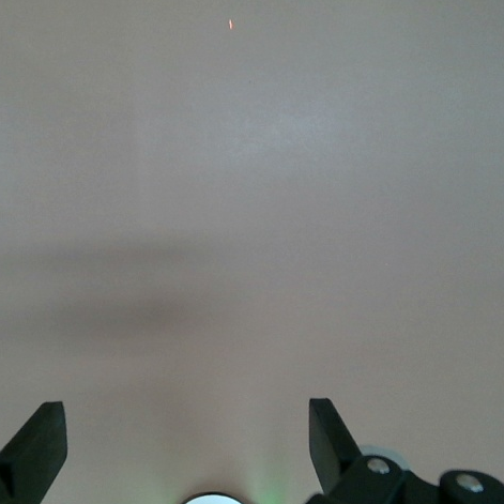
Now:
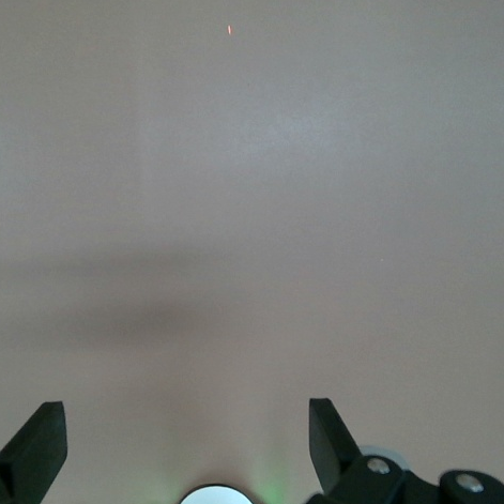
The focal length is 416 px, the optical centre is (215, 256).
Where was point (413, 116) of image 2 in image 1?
[420, 116]
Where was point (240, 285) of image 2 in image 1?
[239, 289]
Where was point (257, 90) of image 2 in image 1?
[259, 88]
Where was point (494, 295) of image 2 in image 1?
[500, 301]
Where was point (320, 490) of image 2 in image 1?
on the gripper
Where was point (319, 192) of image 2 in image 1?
[322, 194]
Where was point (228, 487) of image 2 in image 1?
[225, 495]
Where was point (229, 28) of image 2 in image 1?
[230, 22]
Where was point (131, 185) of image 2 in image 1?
[127, 186]
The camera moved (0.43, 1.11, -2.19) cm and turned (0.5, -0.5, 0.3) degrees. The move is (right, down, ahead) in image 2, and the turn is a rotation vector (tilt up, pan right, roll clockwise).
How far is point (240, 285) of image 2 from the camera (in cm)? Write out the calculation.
In image 1: (239, 289)
Lens distortion: small
Without the rotation = (239, 289) rotated by (-0.5, 0.5, -0.3) degrees = (243, 293)
Disparity in y = 293 − 285 = 8 px, too small to triangulate
Depth ≈ 65.6 cm
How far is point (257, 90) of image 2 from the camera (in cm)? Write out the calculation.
In image 1: (259, 88)
Lens distortion: small
Without the rotation = (259, 88) rotated by (-0.5, 0.5, -0.3) degrees = (262, 92)
Disparity in x = 262 − 257 = 5 px, too small to triangulate
Depth ≈ 60.5 cm
